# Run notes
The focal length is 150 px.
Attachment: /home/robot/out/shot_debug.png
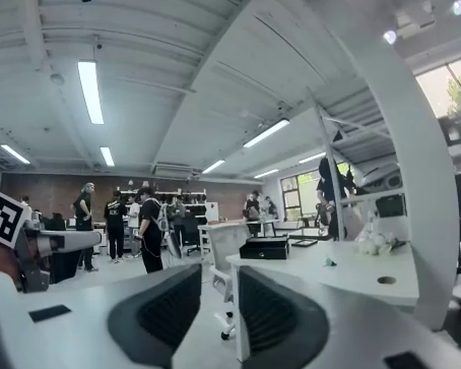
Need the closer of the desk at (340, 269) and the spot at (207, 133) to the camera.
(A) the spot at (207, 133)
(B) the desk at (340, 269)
(B)
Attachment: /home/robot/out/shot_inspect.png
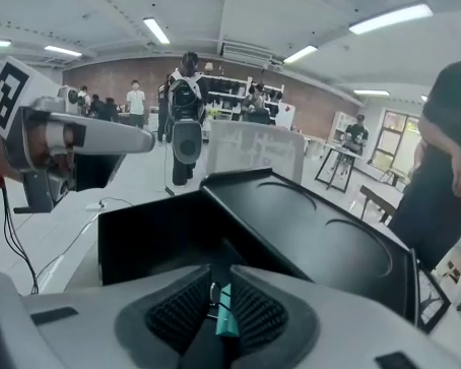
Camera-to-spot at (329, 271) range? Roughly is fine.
0.1 meters
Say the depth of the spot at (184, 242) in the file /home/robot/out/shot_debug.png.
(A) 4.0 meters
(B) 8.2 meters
(A)
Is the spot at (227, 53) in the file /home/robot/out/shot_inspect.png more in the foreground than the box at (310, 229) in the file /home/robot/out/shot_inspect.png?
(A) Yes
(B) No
(B)
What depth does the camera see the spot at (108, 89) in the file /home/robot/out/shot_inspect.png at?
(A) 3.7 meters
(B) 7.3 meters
(A)
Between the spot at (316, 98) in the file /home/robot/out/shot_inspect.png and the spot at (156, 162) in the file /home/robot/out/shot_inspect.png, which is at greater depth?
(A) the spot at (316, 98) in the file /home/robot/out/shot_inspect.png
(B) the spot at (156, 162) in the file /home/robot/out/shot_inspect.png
(A)
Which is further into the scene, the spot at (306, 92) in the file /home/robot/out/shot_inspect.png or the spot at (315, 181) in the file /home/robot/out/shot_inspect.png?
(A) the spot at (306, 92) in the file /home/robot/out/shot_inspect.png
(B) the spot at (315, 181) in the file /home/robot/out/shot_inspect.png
(A)
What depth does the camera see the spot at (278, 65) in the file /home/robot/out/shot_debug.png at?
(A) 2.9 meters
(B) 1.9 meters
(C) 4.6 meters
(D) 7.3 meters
(B)
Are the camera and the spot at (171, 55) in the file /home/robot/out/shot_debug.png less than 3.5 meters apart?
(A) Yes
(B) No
(A)
